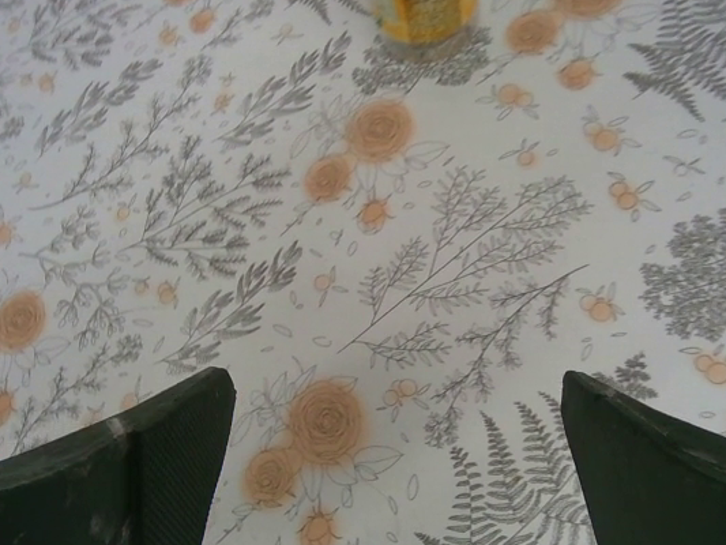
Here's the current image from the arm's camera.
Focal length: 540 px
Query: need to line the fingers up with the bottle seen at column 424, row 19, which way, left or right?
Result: Right.
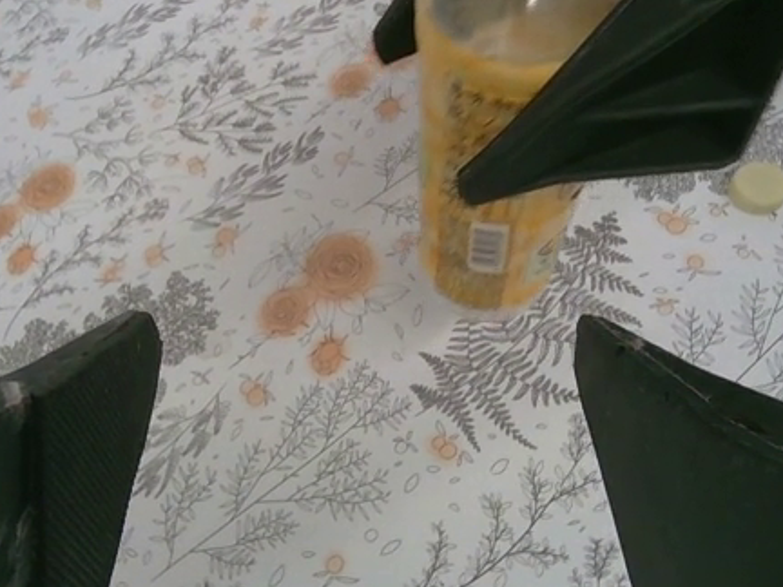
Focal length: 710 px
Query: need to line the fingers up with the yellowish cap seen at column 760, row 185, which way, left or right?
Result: Right.
